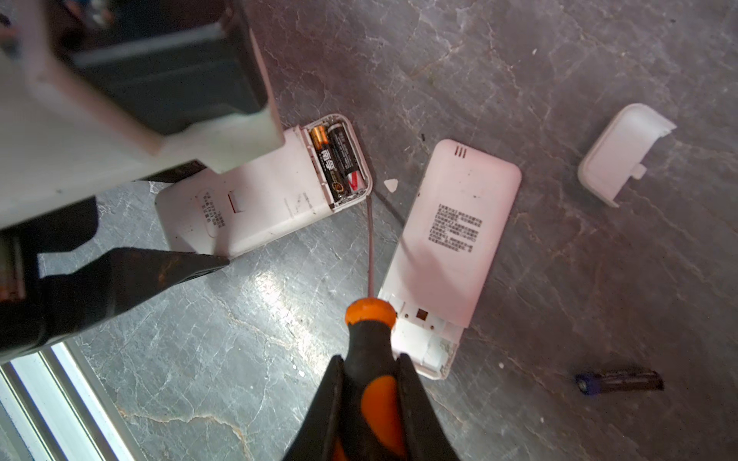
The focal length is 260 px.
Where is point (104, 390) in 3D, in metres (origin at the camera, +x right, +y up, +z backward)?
(-0.177, -0.106, -0.176)

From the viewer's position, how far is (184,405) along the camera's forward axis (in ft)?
0.57

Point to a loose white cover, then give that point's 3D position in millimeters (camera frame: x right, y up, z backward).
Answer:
(623, 156), at (159, 39, -159)

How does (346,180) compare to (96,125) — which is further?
(346,180)

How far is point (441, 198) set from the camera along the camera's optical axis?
5.92 inches

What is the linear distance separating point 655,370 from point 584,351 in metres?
0.04

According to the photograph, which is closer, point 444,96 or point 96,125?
point 96,125

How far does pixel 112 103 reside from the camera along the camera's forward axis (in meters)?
0.05

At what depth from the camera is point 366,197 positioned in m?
0.17

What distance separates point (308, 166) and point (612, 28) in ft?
0.69

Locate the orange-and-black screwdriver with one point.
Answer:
(371,339)

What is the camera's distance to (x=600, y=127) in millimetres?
163

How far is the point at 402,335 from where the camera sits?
154 mm

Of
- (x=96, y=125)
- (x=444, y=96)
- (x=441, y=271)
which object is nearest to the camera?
(x=96, y=125)

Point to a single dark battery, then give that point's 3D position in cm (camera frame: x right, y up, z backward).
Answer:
[621, 381], at (14.8, -8.5, -14.9)

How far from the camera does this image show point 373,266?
168 millimetres

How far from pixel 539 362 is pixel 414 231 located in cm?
11.0

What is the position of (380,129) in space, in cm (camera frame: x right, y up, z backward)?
(1.0, 5.8, -17.1)

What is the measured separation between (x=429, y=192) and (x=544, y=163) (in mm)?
79

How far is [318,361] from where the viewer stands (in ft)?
0.55
